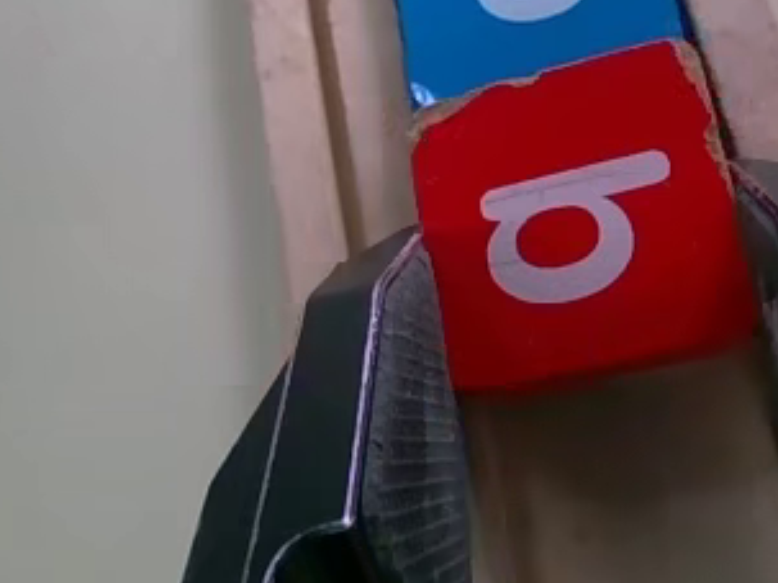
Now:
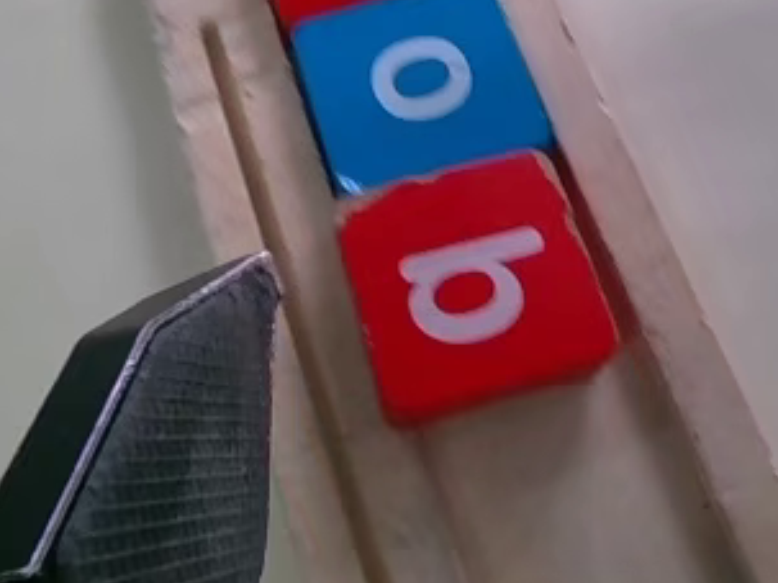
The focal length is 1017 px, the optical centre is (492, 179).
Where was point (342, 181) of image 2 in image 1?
moved
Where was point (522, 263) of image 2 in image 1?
moved
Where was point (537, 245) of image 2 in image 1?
moved
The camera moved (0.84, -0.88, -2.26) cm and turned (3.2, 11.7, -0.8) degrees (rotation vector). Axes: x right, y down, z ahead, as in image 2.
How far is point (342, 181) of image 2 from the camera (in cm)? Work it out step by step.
Match in image 1: it moved, so can't triangulate
Estimated depth ≈ 13.4 cm
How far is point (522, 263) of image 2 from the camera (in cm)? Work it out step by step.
Match in image 1: it moved, so can't triangulate
Estimated depth ≈ 13.0 cm
